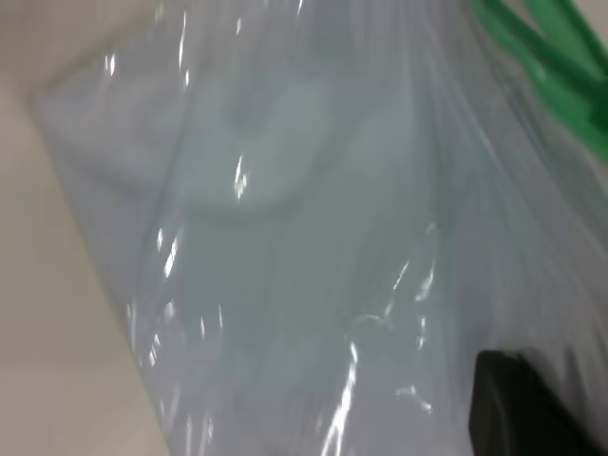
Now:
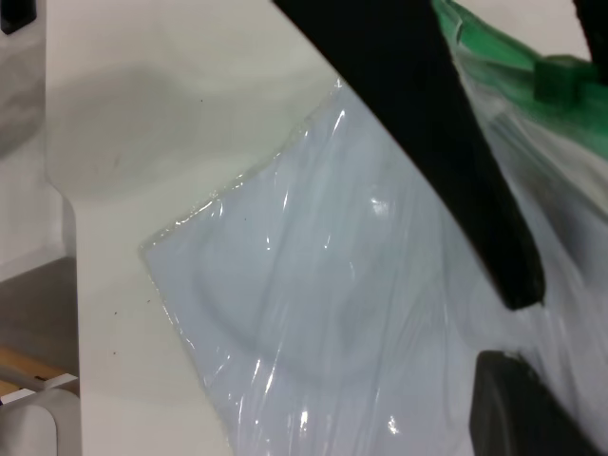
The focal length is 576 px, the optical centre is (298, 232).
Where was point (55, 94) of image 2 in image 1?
out of view
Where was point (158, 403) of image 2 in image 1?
[77, 367]
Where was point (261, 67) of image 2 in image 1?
out of view
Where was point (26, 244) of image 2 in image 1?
out of view
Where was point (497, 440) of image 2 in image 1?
on the gripper
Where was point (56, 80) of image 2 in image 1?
out of view
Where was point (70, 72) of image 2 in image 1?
out of view
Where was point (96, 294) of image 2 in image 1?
out of view
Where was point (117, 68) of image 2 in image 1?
out of view
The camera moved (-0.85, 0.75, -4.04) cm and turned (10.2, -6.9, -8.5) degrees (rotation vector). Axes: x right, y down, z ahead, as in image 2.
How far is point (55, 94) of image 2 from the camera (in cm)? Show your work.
In image 1: out of view, so can't triangulate
Depth by eye ≈ 48.5 cm
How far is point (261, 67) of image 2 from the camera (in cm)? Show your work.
In image 1: out of view, so can't triangulate
Depth by eye ≈ 41.4 cm
